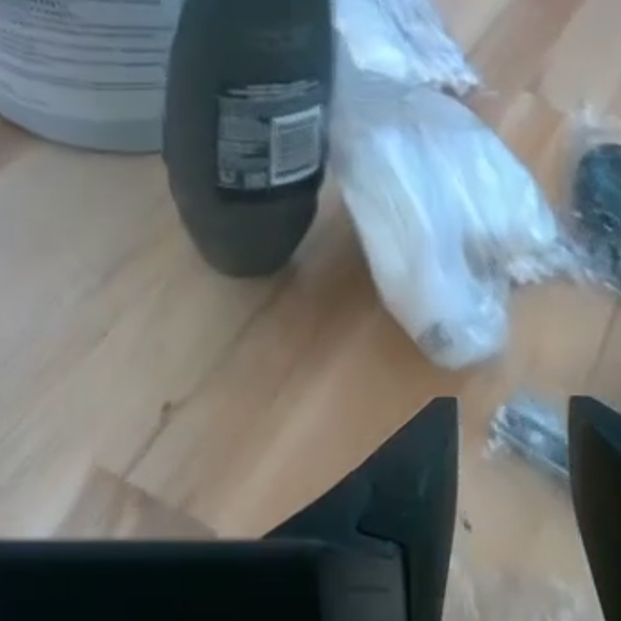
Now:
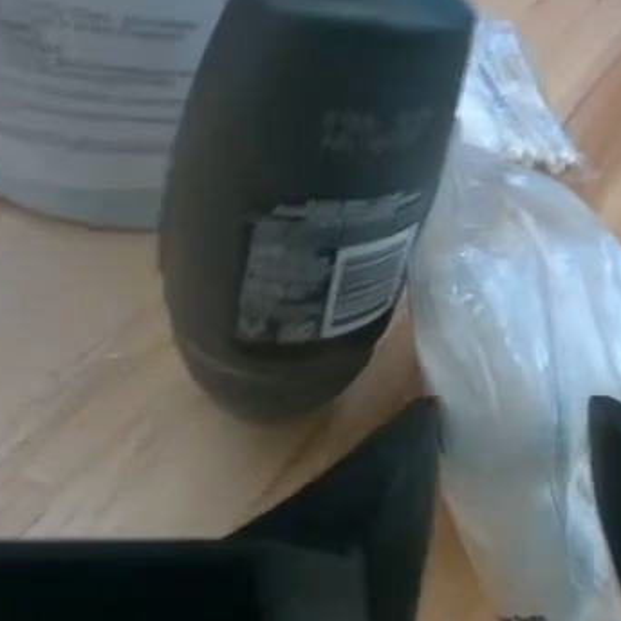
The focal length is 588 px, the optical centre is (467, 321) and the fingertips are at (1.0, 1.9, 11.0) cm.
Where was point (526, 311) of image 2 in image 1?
[420, 178]
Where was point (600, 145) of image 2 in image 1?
[500, 70]
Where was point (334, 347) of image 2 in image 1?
[281, 195]
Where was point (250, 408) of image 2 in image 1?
[232, 250]
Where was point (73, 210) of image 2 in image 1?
[93, 138]
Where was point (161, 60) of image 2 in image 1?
[147, 19]
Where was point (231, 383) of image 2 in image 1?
[218, 226]
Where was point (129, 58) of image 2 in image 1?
[124, 19]
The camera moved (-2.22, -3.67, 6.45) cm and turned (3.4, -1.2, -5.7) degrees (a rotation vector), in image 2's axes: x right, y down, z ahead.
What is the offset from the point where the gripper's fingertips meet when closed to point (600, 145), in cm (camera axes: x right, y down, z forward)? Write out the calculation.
Match in image 1: (500, 70)
Lens distortion: small
Without the rotation = (500, 70) rotated by (-3.4, 1.2, 5.7) degrees = (534, 115)
Shift in x = 534 - 600 = -66 px
Pixels from centre = 534 - 467 = 67 px
Depth = (focal length · move right - pixels from centre · move ahead) / shift = (588 · (-2.22) - 67 · 6.45) / (-66) = (-1305.36 - 432.15) / (-66) = -1737.51 / (-66) = 26.3 cm
Right of the camera = (x - centre x) · depth / focal length = (600 - 467) · 26.3 / 588 = 5.9 cm
Down from the camera = (y - centre y) · depth / focal length = (145 - 321) · 26.3 / 588 = -7.9 cm
From the fingertips = (right, down, depth) - fingertips = (5.9, -7.9, 26.3) - (1.0, 1.9, 11.0) = (4.9, -9.8, 15.3) cm
Between the fingers? no
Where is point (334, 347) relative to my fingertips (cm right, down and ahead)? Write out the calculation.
Match in image 1: (281, 195)
Lens distortion: small
Without the rotation = (281, 195) rotated by (-3.4, 1.2, 5.7) degrees = (308, 215)
Shift in y = 215 - 347 = -132 px
Pixels from centre = 215 - 321 = -106 px
Depth = (focal length · move down - pixels from centre · move ahead) / shift = (588 · (-3.67) - (-106) · 6.45) / (-132) = (-2157.96 - (-683.7)) / (-132) = -1474.26 / (-132) = 11.2 cm
Right of the camera = (x - centre x) · depth / focal length = (334 - 467) · 11.2 / 588 = -2.5 cm
Down from the camera = (y - centre y) · depth / focal length = (347 - 321) · 11.2 / 588 = 0.5 cm
From the fingertips = (right, down, depth) - fingertips = (-2.5, 0.5, 11.2) - (1.0, 1.9, 11.0) = (-3.5, -1.4, 0.2) cm
Between the fingers? maybe
